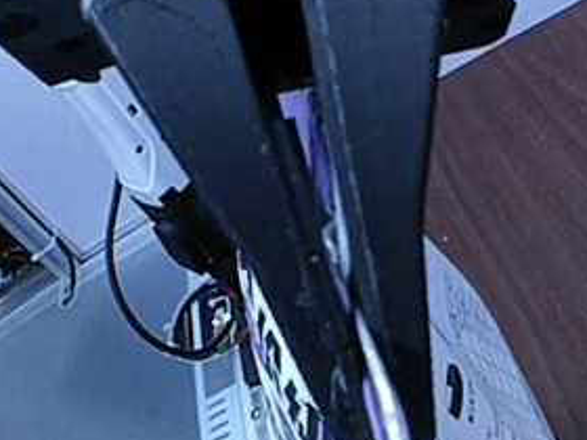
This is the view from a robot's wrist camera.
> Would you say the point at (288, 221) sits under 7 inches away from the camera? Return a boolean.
True
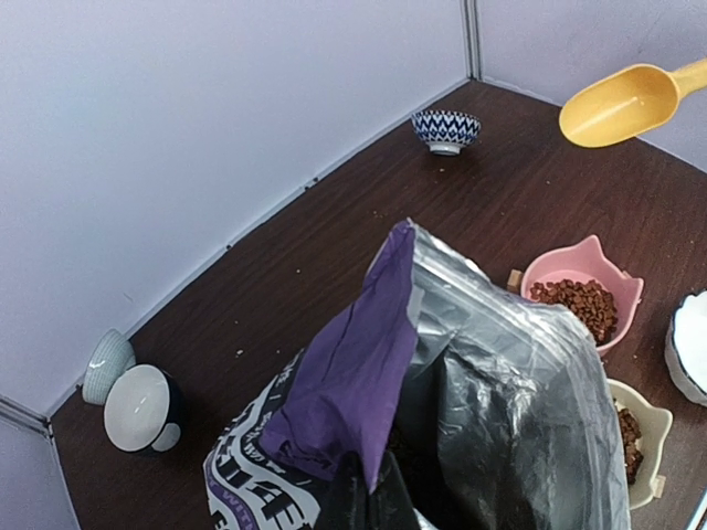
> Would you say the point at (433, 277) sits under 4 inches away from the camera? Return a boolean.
False
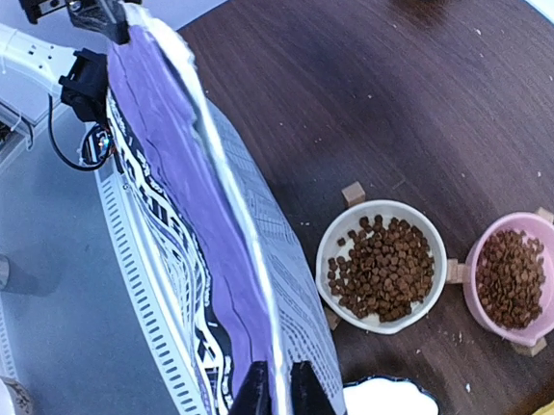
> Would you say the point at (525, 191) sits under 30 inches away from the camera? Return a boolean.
True
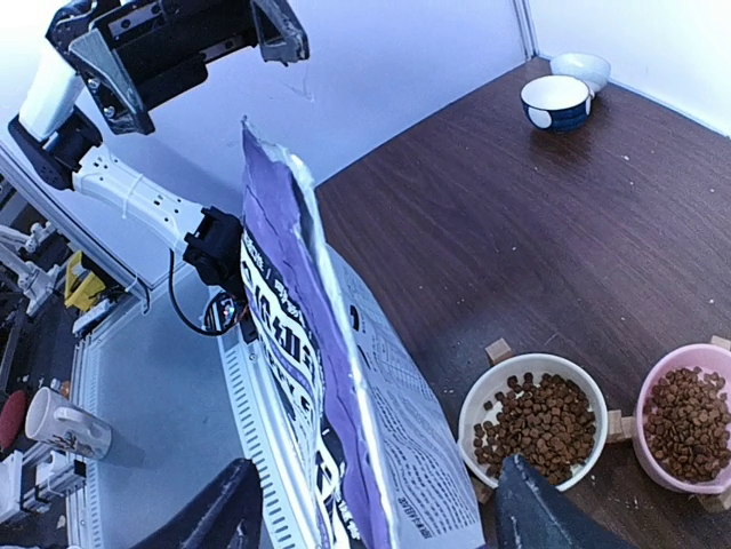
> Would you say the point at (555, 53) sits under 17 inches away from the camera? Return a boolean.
False
